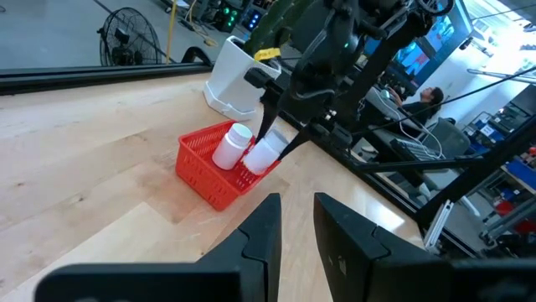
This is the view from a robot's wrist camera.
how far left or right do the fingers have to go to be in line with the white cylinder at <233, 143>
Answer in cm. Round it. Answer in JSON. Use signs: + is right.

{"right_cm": -7}

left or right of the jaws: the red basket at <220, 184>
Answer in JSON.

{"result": "left"}

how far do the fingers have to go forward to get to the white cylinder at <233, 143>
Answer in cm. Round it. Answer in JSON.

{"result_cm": 30}

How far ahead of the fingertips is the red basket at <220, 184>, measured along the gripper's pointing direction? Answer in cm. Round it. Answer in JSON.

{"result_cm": 22}

